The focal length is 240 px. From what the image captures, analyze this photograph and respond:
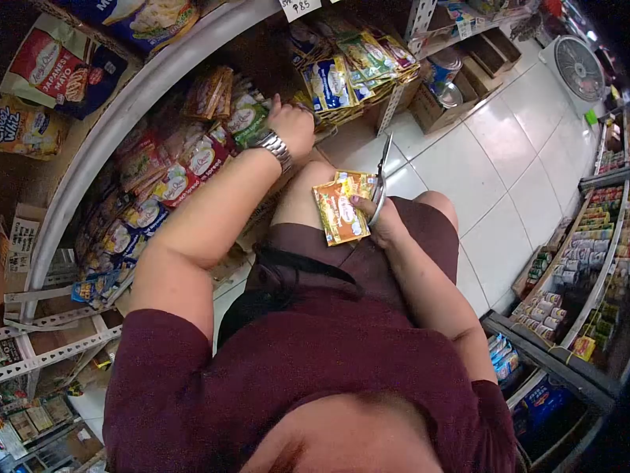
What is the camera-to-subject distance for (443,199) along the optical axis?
452mm

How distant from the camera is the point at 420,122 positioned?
2.878 feet

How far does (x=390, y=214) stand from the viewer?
409 mm

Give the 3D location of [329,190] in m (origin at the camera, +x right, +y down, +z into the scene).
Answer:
(0.025, -0.080, 0.415)

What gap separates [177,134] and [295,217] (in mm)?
279

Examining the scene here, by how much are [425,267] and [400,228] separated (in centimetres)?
8.2

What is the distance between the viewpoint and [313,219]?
0.45 m

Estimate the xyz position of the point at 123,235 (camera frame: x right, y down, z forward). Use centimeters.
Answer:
(-43.4, 0.0, 42.3)

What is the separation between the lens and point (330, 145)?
926mm

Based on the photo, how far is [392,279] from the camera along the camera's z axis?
0.40 metres

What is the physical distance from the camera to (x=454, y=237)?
0.45 m

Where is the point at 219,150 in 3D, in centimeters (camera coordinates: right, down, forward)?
(-17.5, -16.1, 40.4)

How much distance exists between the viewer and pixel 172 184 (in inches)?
15.42

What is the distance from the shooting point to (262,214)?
48.6 centimetres

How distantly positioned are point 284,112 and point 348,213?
0.654 ft
